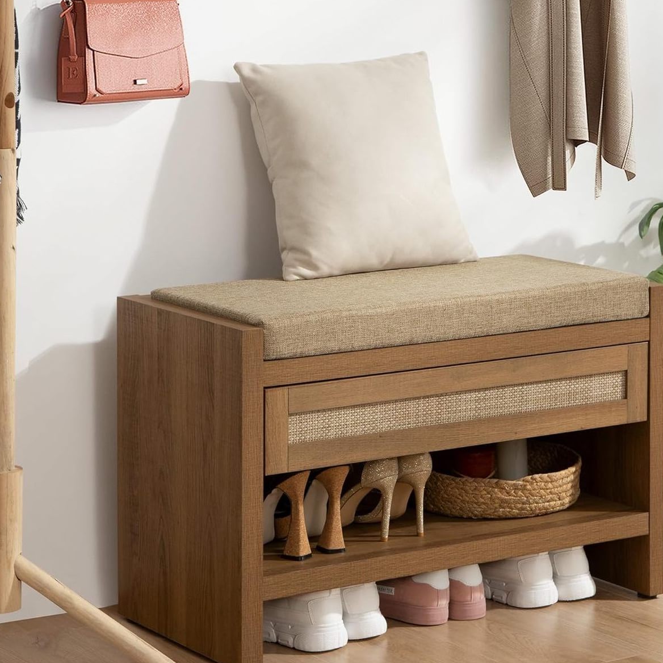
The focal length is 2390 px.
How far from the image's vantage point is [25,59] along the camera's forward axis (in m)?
4.47

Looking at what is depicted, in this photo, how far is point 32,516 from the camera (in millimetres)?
4694

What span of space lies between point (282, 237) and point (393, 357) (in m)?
0.54

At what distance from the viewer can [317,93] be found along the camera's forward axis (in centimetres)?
471

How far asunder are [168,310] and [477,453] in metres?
0.86

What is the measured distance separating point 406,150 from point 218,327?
879 mm

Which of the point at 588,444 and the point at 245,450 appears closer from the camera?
the point at 245,450

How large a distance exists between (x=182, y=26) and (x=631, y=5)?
4.61ft

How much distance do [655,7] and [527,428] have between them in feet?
4.88

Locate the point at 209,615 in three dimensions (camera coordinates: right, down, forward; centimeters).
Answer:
(-22, 51, 430)

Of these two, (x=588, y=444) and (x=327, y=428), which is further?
(x=588, y=444)

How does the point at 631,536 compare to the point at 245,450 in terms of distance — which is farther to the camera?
the point at 631,536

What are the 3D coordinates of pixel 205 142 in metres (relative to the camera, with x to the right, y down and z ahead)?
(-0.26, -0.38, 4.82)

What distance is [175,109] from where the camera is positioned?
4755 millimetres

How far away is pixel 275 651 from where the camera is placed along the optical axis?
4408mm

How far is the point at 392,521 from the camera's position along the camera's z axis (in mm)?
4836

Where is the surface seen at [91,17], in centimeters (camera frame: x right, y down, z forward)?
(-44, -57, 437)

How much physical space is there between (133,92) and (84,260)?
0.38 metres

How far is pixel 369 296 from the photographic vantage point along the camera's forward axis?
4.38m

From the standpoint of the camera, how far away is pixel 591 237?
5704mm

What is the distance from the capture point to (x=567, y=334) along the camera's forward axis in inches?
181
